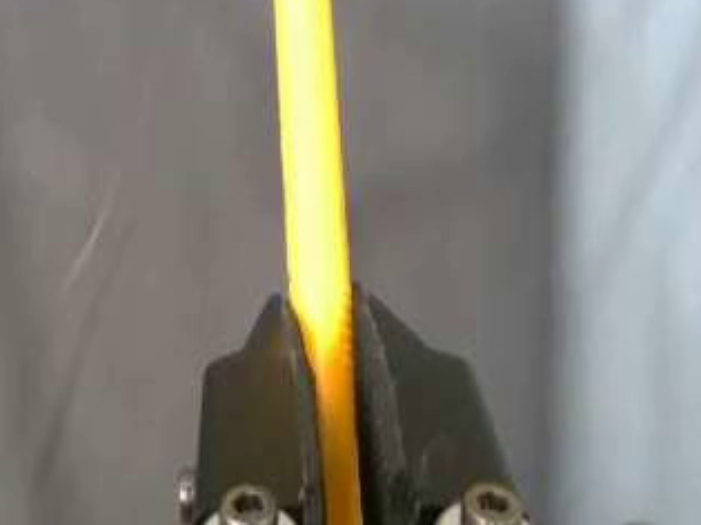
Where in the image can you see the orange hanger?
(308, 127)

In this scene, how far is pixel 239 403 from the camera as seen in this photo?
4.18 inches

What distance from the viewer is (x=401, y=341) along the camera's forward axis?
0.12 m

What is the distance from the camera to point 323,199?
0.432ft

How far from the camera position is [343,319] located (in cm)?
12.7
